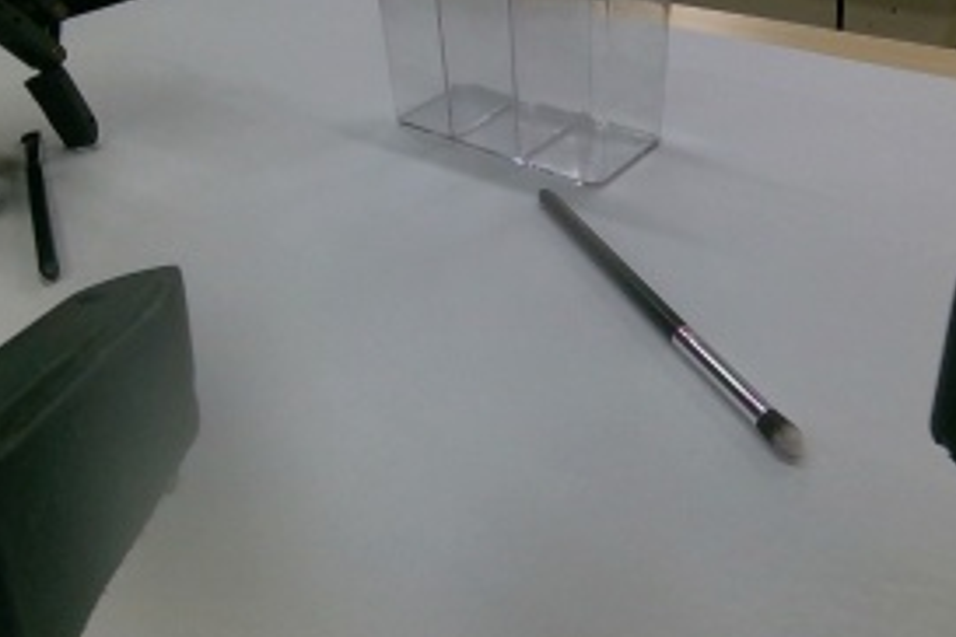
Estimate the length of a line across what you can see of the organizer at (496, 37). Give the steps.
True size ~ 13.3 cm
Endpoints: (384, 27), (666, 53)
Size in pixels = sqrt((666 - 384)**2 + (53 - 27)**2) = 283 px
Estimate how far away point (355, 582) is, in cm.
18.3
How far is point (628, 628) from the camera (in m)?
0.169
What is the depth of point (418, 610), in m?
0.176
